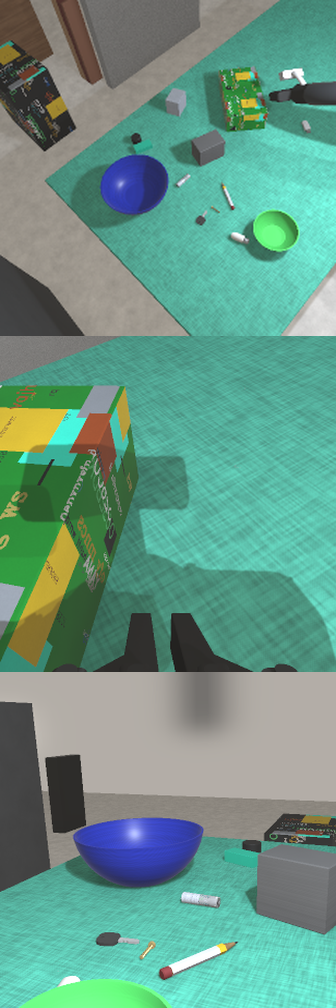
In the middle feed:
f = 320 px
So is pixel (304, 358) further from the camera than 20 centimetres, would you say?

yep

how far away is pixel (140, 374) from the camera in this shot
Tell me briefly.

34.5 centimetres.

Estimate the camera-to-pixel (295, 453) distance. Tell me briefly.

It's 25.4 centimetres away.

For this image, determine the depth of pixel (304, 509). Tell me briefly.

Roughly 21.9 centimetres.

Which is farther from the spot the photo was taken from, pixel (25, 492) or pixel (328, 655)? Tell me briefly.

Pixel (328, 655) is the farther one.

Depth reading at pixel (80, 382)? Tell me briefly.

It's roughly 34.3 centimetres from the lens.

